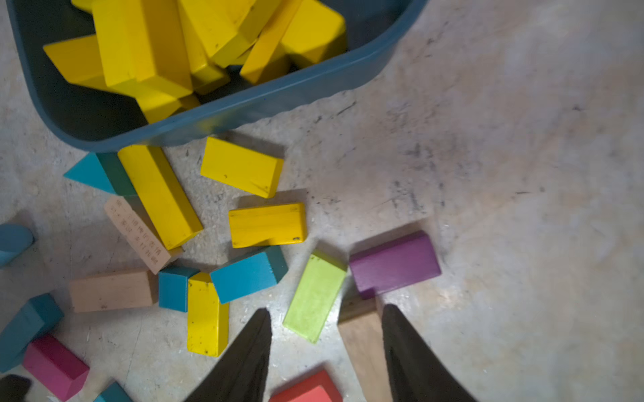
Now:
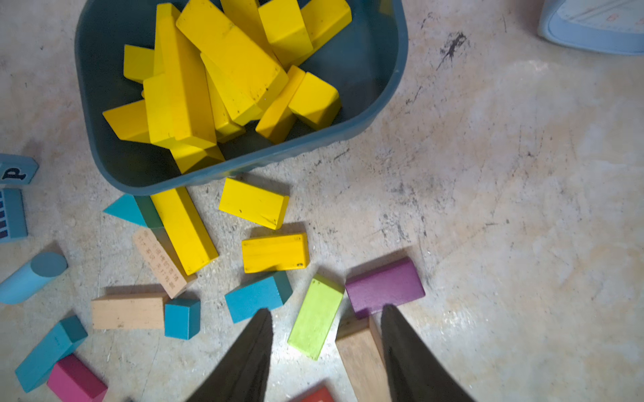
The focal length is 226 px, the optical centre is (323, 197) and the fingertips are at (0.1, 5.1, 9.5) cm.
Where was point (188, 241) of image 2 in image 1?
[167, 211]
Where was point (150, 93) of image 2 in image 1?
[101, 20]
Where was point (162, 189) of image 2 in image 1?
[125, 142]
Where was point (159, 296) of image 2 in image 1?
[142, 272]
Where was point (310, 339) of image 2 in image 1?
[308, 321]
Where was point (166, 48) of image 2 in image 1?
out of view
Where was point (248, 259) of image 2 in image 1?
[237, 232]
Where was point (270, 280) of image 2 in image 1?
[262, 256]
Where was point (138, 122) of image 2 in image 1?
[91, 62]
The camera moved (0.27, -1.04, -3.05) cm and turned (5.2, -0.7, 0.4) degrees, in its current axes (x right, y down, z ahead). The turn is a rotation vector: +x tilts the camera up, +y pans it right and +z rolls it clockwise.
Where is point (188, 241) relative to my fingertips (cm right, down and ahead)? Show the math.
Match in image 1: (167, 211)
Lens distortion: small
Without the rotation = (167, 211) rotated by (-5.2, 0.7, -0.4) degrees = (170, 233)
Shift in x = 170 - 188 = -18 px
Pixels from centre = 170 - 323 = -153 px
Depth = (focal length · move right - pixels from centre · move ahead) / shift = (226 · 0.27 - (-153) · (-3.05)) / (-18) = (61.02 - 466.65) / (-18) = -405.63 / (-18) = 22.5 cm
Right of the camera ≈ -13.5 cm
Down from the camera ≈ 4.0 cm
From the fingertips = (right, down, depth) - fingertips = (-13.5, 4.0, 22.5) - (0.1, 5.1, 9.5) = (-13.6, -1.1, 13.0) cm
If I closed now, would that point be between the fingertips? no
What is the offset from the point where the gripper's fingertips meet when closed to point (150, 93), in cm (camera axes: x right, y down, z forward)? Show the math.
Match in image 1: (101, 20)
Lens distortion: small
Without the rotation = (101, 20) rotated by (-5.2, 0.7, -0.4) degrees = (119, 54)
Shift in y = 54 - 93 = -39 px
Pixels from centre = 54 - 197 = -143 px
Depth = (focal length · move down - pixels from centre · move ahead) / shift = (226 · (-1.04) - (-143) · (-3.05)) / (-39) = (-235.04 - 436.15) / (-39) = -671.19 / (-39) = 17.2 cm
Right of the camera ≈ -13.3 cm
Down from the camera ≈ -7.4 cm
From the fingertips = (right, down, depth) - fingertips = (-13.3, -7.4, 17.2) - (0.1, 5.1, 9.5) = (-13.4, -12.5, 7.7) cm
If I closed now, would that point be between the fingertips? no
